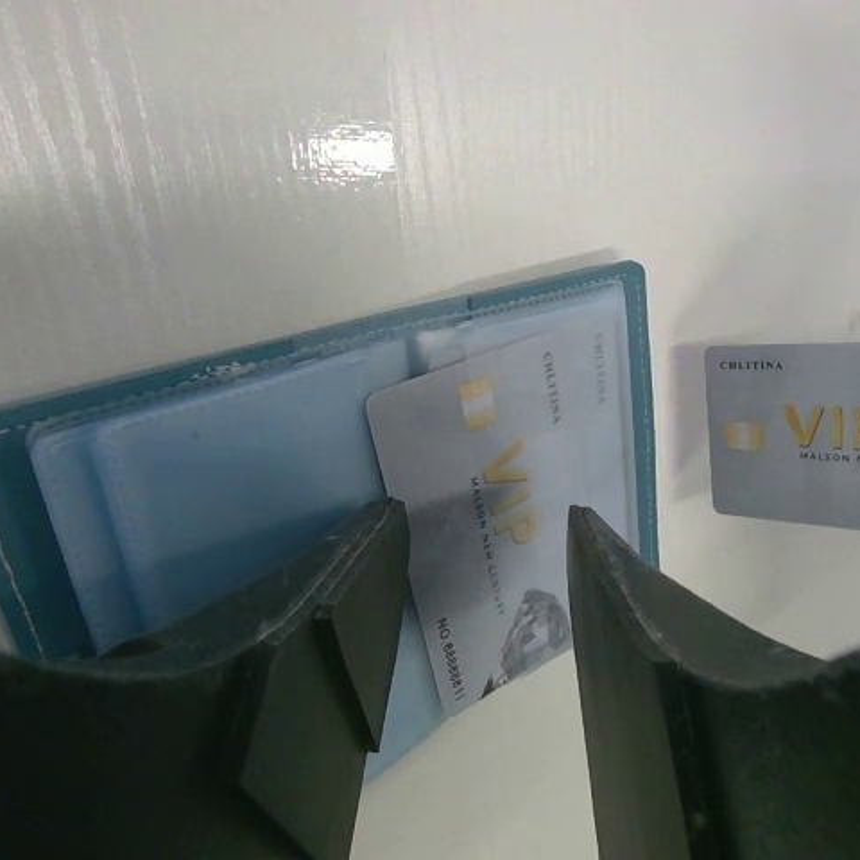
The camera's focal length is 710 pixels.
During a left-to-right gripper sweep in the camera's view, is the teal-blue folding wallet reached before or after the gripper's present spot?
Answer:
before
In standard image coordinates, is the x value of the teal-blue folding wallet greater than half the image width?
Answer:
no
